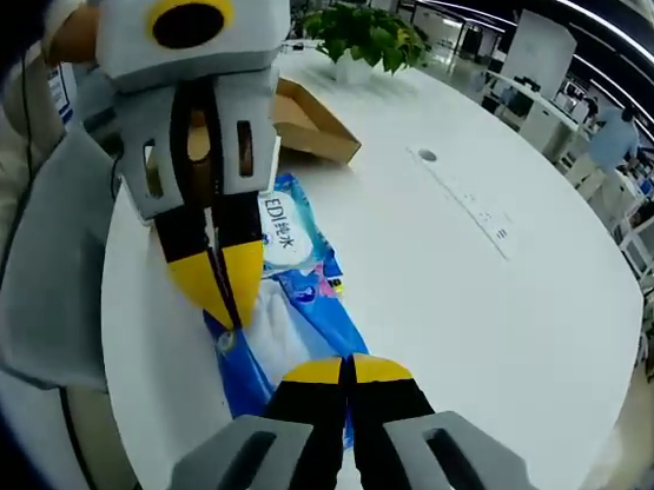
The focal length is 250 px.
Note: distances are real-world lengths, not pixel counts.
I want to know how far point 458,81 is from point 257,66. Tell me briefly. Approximately 5104 millimeters.
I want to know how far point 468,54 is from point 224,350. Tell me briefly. Approximately 6338 millimeters.
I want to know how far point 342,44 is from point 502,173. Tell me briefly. Approximately 529 millimeters.
